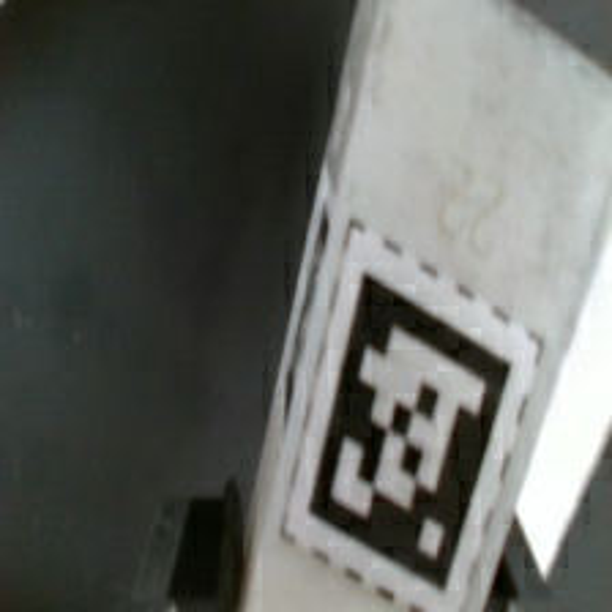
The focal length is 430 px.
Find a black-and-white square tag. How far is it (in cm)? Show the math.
Location: (419, 394)
Edges: (311, 400), (512, 450)
Apparent size = sqrt((512 - 311)^2 + (450 - 400)^2) = 207 px
Actual size: about 3.0 cm
Distance from the camera = focal length * actual size / apparent size = 430 * 3.0 / 207 = 6.2 cm
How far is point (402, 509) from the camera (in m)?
0.07
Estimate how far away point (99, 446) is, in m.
0.13
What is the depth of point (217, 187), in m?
0.12
